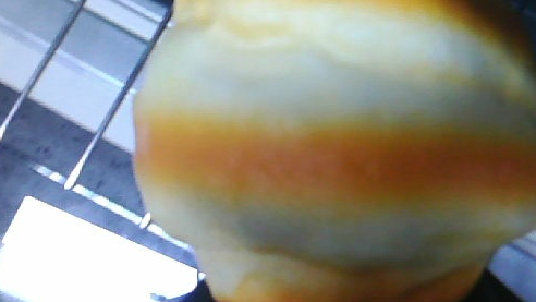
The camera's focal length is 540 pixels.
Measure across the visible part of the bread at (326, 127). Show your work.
Actual size ≈ 6.3 cm
Edge pixels: (141, 186), (533, 63)
Size in the image = √((533 - 141)² + (186 - 63)²) = 411 px
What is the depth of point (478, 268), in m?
0.086
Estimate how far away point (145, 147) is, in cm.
8.0
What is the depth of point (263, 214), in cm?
7.2
